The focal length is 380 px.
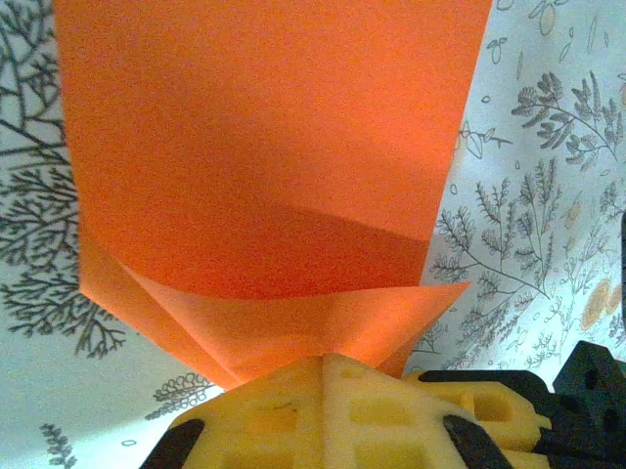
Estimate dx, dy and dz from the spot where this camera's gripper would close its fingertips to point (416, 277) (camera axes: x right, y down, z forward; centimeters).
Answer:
(3.2, -2.0, 3.4)

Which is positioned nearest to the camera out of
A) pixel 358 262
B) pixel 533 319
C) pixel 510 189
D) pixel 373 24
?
pixel 373 24

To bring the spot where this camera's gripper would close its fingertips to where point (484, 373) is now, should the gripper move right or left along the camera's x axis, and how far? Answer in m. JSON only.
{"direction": "right", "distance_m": 0.054}

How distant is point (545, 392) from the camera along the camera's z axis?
0.117 metres

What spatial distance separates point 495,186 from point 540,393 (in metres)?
0.071

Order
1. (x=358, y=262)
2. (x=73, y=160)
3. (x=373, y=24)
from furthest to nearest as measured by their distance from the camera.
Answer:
(x=358, y=262)
(x=373, y=24)
(x=73, y=160)

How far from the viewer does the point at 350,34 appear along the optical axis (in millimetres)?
82

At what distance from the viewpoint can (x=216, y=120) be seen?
2.84 inches

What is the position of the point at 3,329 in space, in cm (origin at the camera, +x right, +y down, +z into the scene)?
(-5.4, 1.6, 6.5)

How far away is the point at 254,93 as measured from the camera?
7.5 centimetres

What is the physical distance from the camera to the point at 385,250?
0.371ft

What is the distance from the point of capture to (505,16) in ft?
0.374

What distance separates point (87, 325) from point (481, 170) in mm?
124

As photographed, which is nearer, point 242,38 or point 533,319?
point 242,38

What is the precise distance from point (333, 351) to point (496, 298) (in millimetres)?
103

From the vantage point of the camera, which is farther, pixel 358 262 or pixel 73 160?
pixel 358 262

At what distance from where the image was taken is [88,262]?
6.9cm

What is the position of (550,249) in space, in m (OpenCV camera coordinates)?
(0.114, 0.007, 0.185)

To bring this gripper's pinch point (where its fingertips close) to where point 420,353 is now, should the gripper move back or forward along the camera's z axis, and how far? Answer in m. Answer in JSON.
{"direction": "forward", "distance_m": 0.052}

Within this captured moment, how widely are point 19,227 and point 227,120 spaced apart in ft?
0.130

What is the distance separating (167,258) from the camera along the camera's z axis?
0.244ft

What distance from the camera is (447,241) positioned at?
13.3 centimetres

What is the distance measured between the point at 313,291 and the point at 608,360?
10.7 centimetres

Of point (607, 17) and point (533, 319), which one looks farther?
point (533, 319)

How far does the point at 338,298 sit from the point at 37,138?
67 millimetres

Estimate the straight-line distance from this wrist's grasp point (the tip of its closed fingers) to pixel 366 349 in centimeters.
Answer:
1.5

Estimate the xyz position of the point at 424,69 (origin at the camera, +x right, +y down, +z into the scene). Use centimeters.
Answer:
(2.8, -4.3, 9.8)
